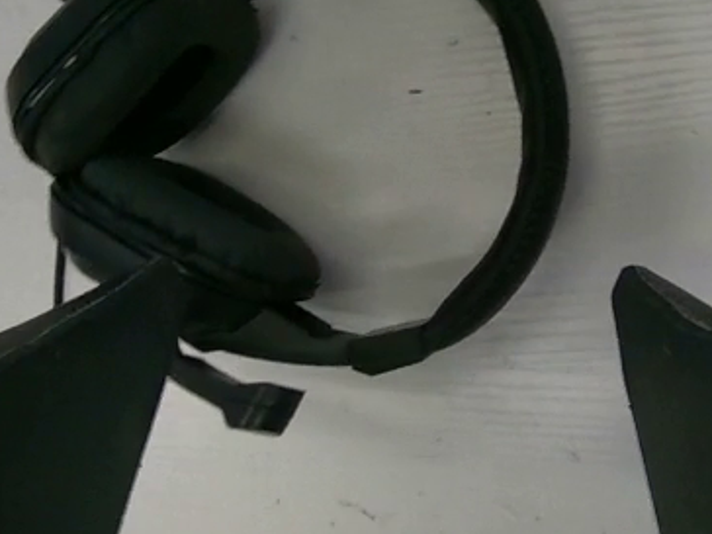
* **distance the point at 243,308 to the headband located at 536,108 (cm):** 10.8
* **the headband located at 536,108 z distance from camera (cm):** 22.2
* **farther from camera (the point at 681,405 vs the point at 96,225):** point at 96,225
